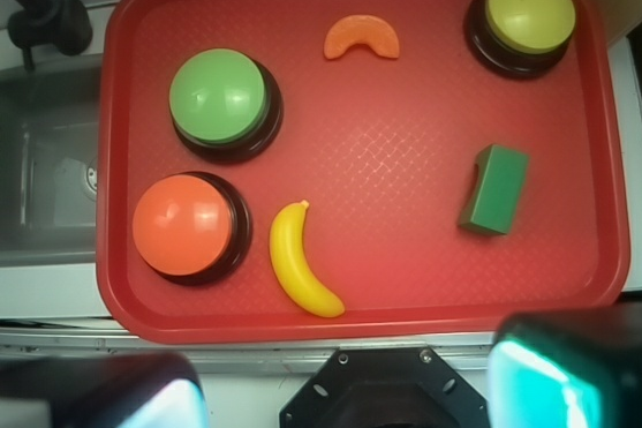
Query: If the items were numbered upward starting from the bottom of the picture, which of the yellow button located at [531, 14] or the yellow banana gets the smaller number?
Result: the yellow banana
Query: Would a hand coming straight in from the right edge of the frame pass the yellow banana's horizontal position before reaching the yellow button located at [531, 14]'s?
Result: no
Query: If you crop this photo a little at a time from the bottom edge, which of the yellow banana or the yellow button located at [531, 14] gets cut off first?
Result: the yellow banana
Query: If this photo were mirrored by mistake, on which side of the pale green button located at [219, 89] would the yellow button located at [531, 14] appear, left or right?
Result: left
